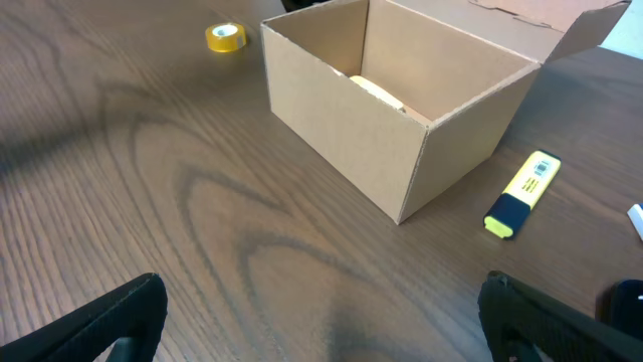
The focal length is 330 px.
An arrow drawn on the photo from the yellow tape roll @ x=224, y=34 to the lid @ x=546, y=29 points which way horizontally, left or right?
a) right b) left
a)
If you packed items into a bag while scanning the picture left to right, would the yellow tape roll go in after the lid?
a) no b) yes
a)
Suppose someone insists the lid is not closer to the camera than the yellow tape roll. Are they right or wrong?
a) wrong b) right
a)
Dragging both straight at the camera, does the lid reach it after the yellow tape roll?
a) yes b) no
b)
